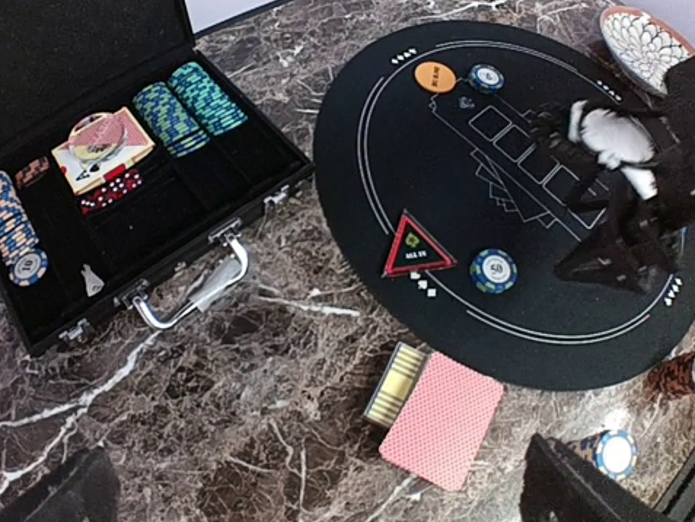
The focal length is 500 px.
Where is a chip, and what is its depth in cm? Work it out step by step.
Pixel: (487, 78)
Edge pixels: (470, 70), (502, 86)
Apparent size = sqrt((502 - 470)^2 + (86 - 70)^2) = 36 px
Physical size ≈ 4.1 cm
Distance = focal length * physical size / apparent size = 500 * 4.1 / 36 = 56.9 cm
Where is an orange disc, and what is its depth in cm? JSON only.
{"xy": [434, 78], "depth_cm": 55.6}
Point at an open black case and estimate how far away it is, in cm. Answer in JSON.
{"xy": [73, 153], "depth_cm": 44.9}
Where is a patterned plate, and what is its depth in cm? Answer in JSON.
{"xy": [644, 41], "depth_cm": 63.2}
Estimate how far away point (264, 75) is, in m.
0.55
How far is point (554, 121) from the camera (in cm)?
29.7
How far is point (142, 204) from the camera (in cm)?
44.1
